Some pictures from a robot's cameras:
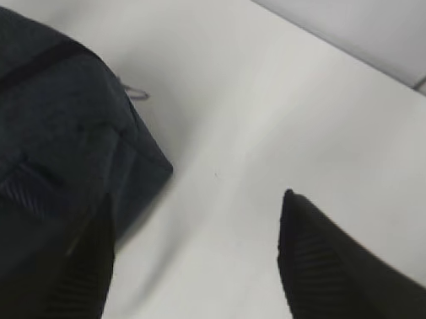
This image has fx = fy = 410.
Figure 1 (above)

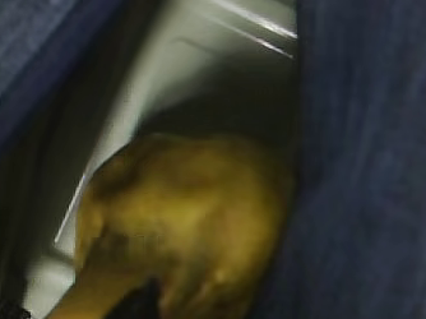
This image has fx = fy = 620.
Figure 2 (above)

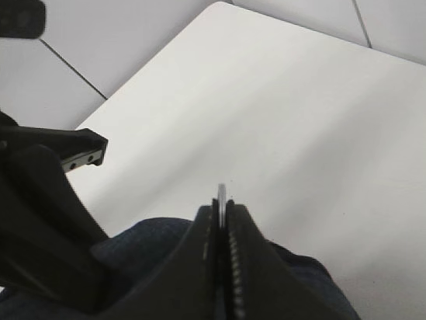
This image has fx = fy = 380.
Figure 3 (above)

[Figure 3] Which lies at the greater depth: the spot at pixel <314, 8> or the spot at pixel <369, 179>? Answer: spot at pixel <314, 8>
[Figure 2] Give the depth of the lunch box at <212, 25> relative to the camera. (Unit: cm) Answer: 20.2
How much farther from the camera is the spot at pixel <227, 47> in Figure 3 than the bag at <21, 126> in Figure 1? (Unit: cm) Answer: 40.6
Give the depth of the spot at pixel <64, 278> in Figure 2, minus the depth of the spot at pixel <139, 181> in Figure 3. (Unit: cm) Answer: -30.4
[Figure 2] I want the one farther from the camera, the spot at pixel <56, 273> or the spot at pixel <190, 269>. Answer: spot at pixel <56, 273>
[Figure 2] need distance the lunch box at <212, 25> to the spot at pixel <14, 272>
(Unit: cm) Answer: 10.6
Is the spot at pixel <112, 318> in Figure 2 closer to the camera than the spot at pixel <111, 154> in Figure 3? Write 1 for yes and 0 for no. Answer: 1
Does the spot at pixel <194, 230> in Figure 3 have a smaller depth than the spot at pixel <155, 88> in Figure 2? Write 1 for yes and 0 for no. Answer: 1
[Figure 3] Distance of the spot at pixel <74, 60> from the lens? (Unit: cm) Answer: 69.5
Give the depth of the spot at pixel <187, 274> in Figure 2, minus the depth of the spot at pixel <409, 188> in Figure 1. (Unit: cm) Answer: -22.7
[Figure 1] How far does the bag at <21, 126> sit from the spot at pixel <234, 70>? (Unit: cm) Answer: 22.8
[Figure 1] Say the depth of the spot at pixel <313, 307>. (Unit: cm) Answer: 9.8
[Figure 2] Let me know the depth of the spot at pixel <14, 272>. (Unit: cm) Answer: 22.1
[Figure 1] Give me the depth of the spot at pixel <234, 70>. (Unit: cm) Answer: 38.9
